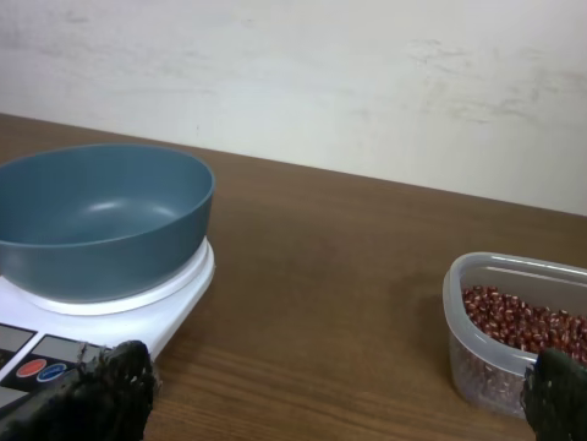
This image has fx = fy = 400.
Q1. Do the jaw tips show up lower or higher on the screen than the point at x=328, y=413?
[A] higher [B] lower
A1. [A]

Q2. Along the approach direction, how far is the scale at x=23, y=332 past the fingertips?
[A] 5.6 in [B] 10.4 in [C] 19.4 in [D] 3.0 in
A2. [A]

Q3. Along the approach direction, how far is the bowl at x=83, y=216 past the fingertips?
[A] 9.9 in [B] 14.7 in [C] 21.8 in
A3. [A]

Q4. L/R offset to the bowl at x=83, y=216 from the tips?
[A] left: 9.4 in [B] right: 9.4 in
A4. [A]

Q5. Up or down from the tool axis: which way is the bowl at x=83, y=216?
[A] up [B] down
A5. [B]

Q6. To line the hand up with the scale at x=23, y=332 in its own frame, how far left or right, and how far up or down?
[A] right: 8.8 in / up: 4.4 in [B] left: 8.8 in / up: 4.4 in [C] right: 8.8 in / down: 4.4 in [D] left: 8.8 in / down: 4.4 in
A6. [D]

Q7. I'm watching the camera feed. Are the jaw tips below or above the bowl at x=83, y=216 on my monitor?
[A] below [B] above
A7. [A]

